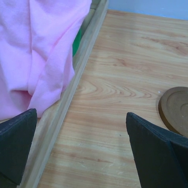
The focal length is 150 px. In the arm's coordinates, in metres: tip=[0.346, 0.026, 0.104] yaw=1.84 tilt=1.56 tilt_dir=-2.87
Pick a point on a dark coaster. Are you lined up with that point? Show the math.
Dark coaster: pixel (185, 113)
Going straight down, the gripper lands at: (78, 148)
Error right in the image ≈ 0.175 m
Error up in the image ≈ 0.061 m
Image right, in the arm's axes = (cos(yaw), sin(yaw)) = (cos(1.84), sin(1.84)) = (-0.266, 0.964)
Image up, in the arm's axes = (-sin(yaw), cos(yaw)) = (-0.964, -0.266)
Move = error right * image right + error up * image up = 0.175 * (-0.266, 0.964) + 0.061 * (-0.964, -0.266) = (-0.105, 0.152) m
Target = tip + move = (0.346, 0.026) + (-0.105, 0.152) = (0.241, 0.178) m
Distance to move = sqrt((-0.105)^2 + 0.152^2) = 0.185 m
Lined up (within 0.02 m)? 0.185 >= 0.02, so no
